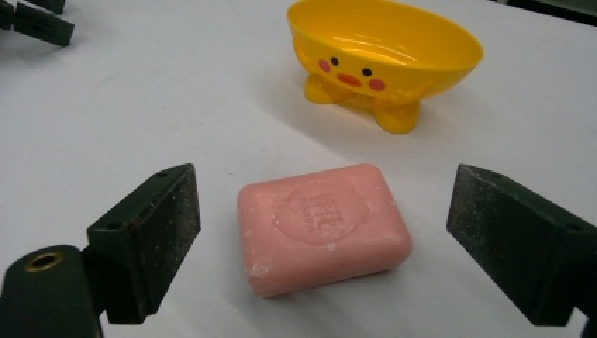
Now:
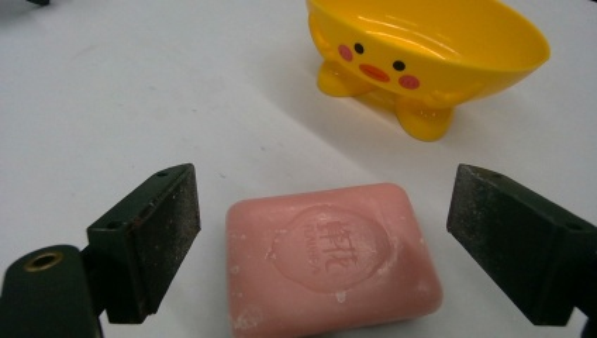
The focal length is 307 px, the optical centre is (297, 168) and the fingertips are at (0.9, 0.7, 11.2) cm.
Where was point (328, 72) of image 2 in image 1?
[313, 84]
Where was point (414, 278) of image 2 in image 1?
[388, 230]
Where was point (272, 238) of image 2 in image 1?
[275, 209]
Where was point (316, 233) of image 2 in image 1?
[309, 203]
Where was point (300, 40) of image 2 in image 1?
[287, 60]
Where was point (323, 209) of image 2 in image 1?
[314, 185]
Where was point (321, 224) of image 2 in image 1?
[313, 196]
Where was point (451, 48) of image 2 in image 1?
[412, 57]
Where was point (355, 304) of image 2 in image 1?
[343, 252]
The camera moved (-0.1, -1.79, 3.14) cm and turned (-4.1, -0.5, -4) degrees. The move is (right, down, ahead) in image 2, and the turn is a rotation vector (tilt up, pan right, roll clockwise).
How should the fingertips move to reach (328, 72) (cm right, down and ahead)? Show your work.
Same point in image 1: (313, 84)
Lens distortion: small
Without the rotation = (313, 84) rotated by (4.1, 0.5, 4) degrees = (323, 61)
Parallax in y = 61 - 72 = -11 px
Pixels from centre = 61 - 168 = -107 px
Depth = (focal length · move down - pixels from centre · move ahead) / parallax = (307 · (-1.79) - (-107) · 3.14) / (-11) = (-549.53 - (-335.98)) / (-11) = -213.55 / (-11) = 19.4 cm
Right of the camera = (x - centre x) · depth / focal length = (328 - 297) · 19.4 / 307 = 2.0 cm
Down from the camera = (y - centre y) · depth / focal length = (72 - 168) · 19.4 / 307 = -6.1 cm
Offset = (right, down, depth) - fingertips = (2.0, -6.1, 19.4) - (0.9, 0.7, 11.2) = (1.1, -6.8, 8.2) cm
Is that point where the fingertips would close? no
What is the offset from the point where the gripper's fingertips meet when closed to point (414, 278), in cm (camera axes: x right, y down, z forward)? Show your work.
Same point in image 1: (388, 230)
Lens distortion: small
Without the rotation = (388, 230) rotated by (4.1, 0.5, 4) degrees = (386, 214)
Parallax in y = 214 - 278 = -64 px
Pixels from centre = 214 - 168 = 46 px
Depth = (focal length · move down - pixels from centre · move ahead) / parallax = (307 · (-1.79) - 46 · 3.14) / (-64) = (-549.53 - 144.44) / (-64) = -693.97 / (-64) = 10.8 cm
Right of the camera = (x - centre x) · depth / focal length = (414 - 297) · 10.8 / 307 = 4.1 cm
Down from the camera = (y - centre y) · depth / focal length = (278 - 168) · 10.8 / 307 = 3.9 cm
Offset = (right, down, depth) - fingertips = (4.1, 3.9, 10.8) - (0.9, 0.7, 11.2) = (3.2, 3.2, -0.4) cm
Is that point where the fingertips would close? no
